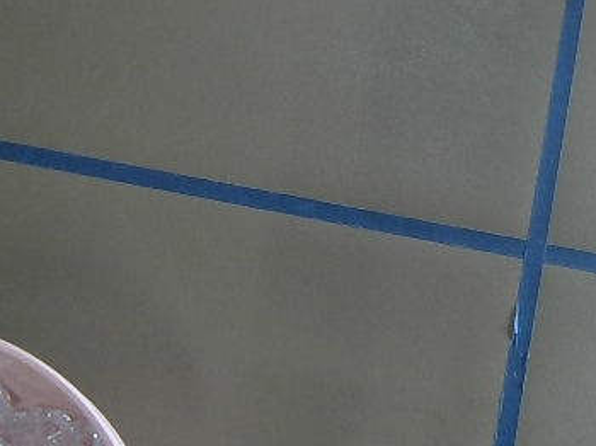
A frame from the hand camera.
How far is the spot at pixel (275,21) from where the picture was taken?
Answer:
43.6 centimeters
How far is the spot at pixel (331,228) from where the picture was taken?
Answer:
40.7 centimeters
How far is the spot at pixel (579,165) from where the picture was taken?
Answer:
40.2 centimeters
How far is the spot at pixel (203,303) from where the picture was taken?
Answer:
40.4 centimeters
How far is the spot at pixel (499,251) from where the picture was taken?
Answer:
39.5 centimeters
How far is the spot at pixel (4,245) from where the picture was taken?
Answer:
42.0 centimeters
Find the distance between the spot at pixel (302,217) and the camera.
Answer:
41.0 centimeters
